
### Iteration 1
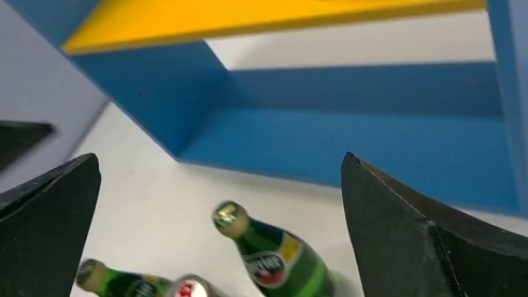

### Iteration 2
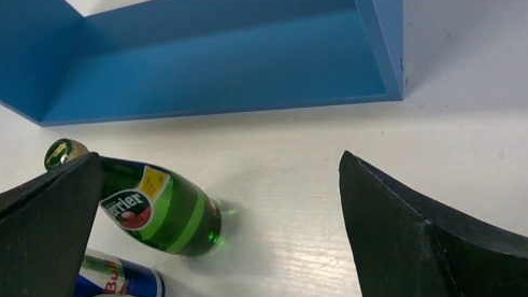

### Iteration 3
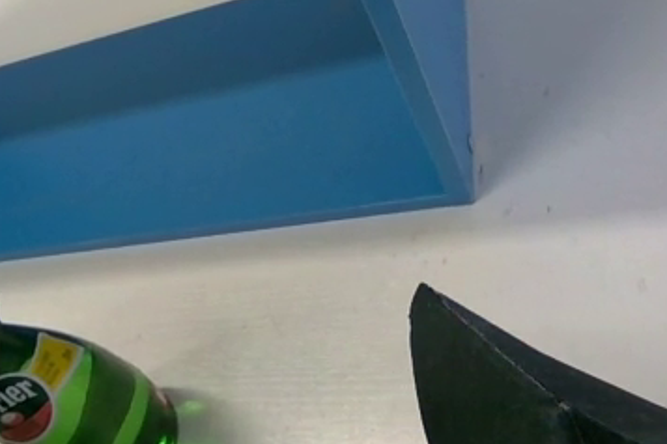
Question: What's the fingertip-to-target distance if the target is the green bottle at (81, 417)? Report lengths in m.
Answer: 0.217m

